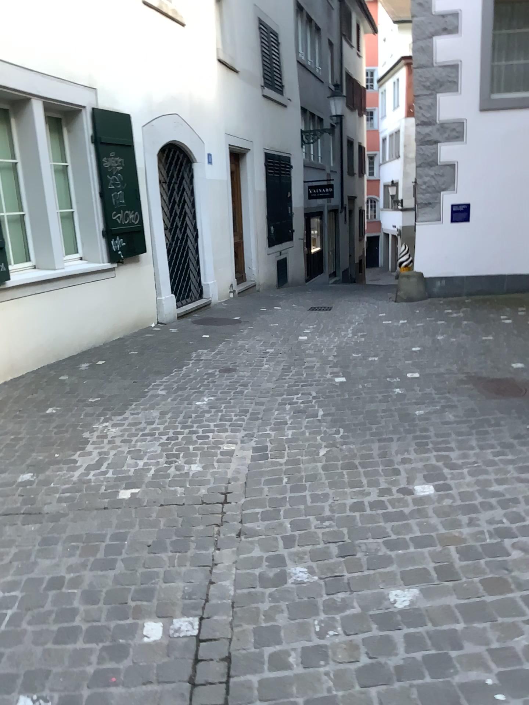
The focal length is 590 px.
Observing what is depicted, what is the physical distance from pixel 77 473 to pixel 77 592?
1.13 m

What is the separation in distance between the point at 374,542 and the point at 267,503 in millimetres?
624

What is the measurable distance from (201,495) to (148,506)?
27cm

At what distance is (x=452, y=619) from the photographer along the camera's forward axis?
1.91 meters

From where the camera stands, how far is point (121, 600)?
2.19m

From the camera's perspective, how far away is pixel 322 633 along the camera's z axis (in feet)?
6.32

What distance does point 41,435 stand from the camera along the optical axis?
12.8 ft

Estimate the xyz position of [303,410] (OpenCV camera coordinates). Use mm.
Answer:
(280, 463, 4148)

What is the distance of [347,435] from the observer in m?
3.60

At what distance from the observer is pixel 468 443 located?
10.7 feet

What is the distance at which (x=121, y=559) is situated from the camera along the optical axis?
2.45 meters

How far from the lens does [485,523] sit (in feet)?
8.02

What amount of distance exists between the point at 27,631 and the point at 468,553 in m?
1.63

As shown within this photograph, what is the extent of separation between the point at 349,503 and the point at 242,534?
0.53 meters

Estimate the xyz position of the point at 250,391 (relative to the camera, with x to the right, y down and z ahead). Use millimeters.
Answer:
(-100, 369, 4691)

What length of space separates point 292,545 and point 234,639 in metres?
0.58

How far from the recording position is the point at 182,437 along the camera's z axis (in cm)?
379

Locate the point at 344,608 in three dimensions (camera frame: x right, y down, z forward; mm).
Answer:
(280, 912, 2033)
